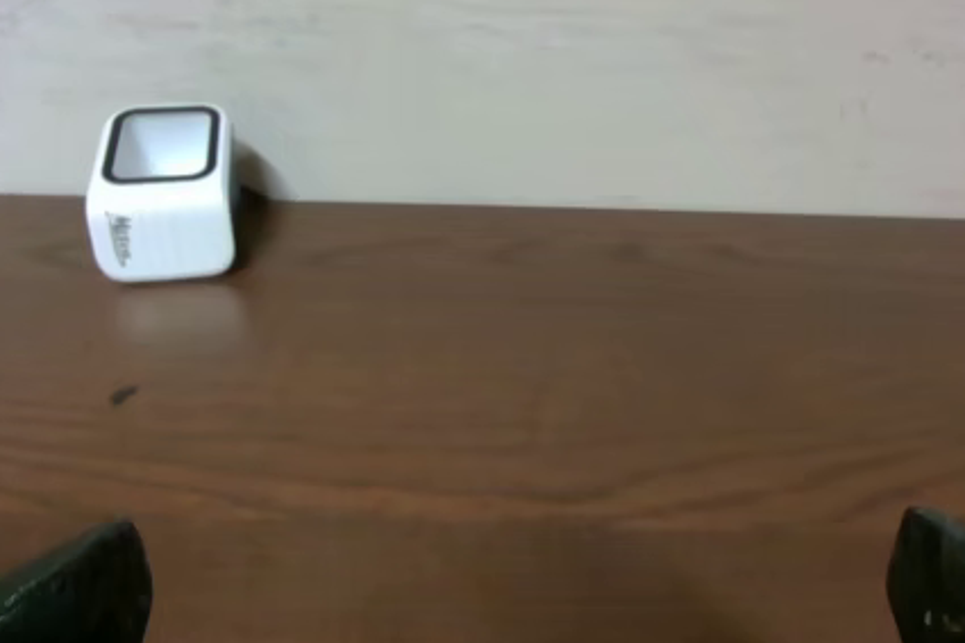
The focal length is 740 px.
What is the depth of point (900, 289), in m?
0.500
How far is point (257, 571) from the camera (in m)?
0.293
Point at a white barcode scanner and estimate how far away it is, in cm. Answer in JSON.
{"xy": [162, 180], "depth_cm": 47.6}
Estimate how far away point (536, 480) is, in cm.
33.8
